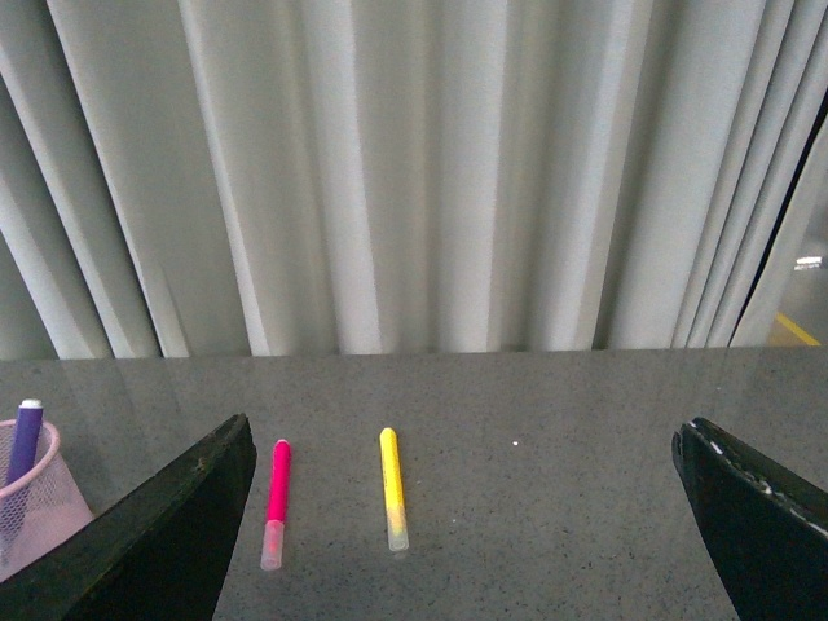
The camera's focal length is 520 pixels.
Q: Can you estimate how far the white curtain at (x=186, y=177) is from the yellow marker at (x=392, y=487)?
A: 42 centimeters
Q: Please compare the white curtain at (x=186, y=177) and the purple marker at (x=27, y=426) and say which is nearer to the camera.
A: the purple marker
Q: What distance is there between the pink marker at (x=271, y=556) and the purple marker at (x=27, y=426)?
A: 21 centimeters
